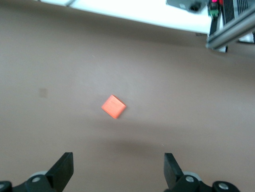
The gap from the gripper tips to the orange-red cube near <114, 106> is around 283 mm.
